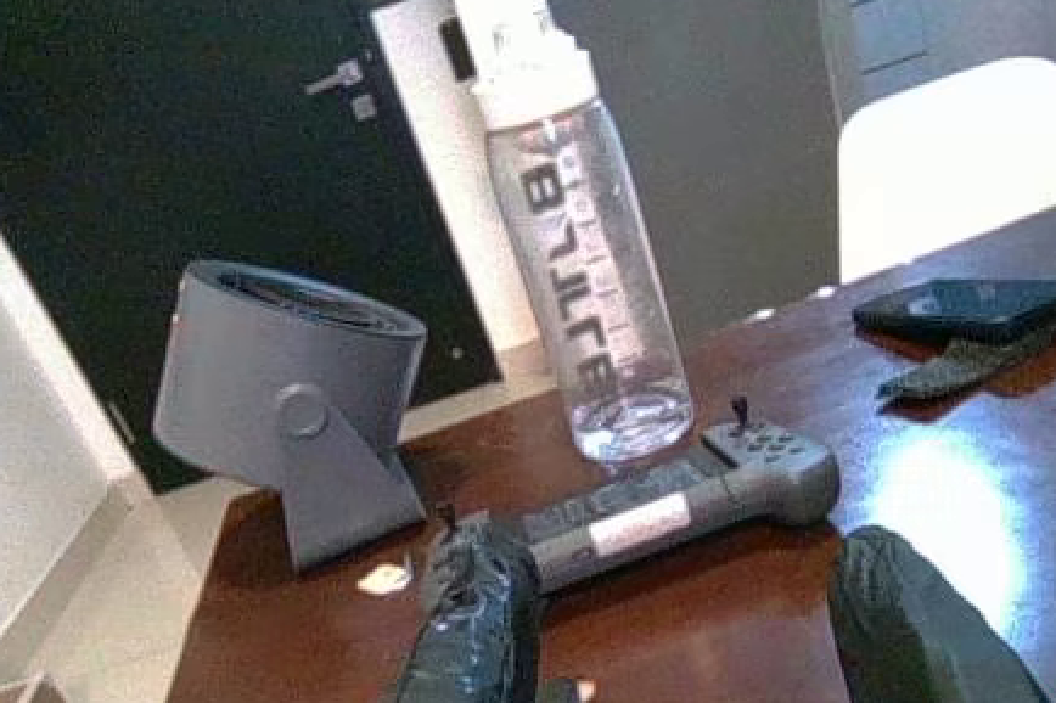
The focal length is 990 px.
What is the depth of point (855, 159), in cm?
94.7
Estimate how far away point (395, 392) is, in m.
0.568
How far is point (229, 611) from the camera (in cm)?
55.9
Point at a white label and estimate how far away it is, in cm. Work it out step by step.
Position in the image: (665, 514)
Edges: (594, 541), (688, 508)
Size in pixels = sqrt((688 - 594)^2 + (541 - 508)^2) = 100 px
Actual size: about 4.5 cm
Depth = focal length * actual size / size in pixels = 990 * 4.5 / 100 = 44.5 cm
